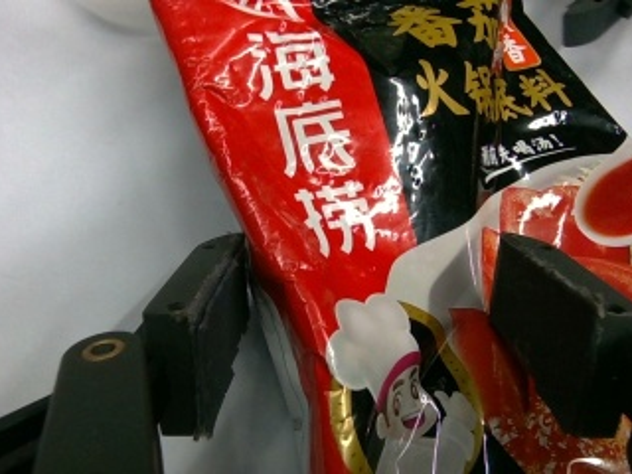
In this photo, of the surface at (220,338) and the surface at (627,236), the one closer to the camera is the surface at (220,338).
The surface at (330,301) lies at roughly 8 cm from the camera.
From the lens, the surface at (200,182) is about 13 cm away.
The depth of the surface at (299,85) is 10 cm.
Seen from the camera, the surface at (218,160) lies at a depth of 9 cm.
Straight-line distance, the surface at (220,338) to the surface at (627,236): 11 cm.
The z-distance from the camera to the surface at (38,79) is 14 cm.
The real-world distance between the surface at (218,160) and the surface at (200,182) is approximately 4 cm.
